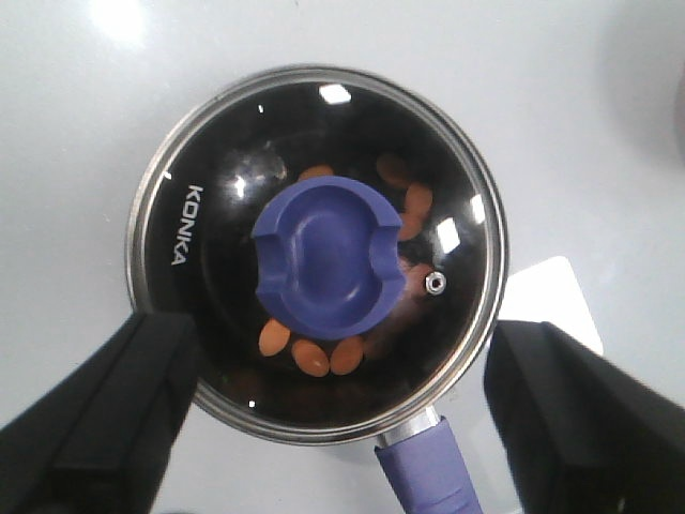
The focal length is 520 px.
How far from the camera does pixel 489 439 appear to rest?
332 mm

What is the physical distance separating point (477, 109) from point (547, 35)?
64 mm

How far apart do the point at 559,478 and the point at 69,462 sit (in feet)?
0.220

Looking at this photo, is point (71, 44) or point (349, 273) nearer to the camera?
point (349, 273)

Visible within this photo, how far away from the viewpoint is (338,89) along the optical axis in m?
0.239

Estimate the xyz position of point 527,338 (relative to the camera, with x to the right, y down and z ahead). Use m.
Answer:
(0.035, 0.020, 0.100)

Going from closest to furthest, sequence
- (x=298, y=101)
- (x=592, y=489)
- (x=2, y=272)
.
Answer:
(x=592, y=489)
(x=298, y=101)
(x=2, y=272)

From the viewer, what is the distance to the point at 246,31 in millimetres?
326

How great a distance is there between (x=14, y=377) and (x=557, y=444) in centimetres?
33.9

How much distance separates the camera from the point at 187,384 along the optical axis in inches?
3.89

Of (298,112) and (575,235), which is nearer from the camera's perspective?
(298,112)

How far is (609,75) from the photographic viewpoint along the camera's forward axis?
1.115 ft

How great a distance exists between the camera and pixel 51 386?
32.1cm

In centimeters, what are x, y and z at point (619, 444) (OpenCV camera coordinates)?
(4.0, 3.0, 7.6)

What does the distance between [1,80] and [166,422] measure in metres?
0.315

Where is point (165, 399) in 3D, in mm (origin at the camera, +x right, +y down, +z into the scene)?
(-29, 27, 87)

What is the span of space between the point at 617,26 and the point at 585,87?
0.044m

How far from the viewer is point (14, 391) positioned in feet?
1.048

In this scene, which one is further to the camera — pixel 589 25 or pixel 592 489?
pixel 589 25

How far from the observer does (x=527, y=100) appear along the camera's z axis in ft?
1.107

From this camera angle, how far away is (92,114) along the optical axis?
321mm

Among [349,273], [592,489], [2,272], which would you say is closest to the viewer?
[592,489]

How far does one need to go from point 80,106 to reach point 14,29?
2.37 inches
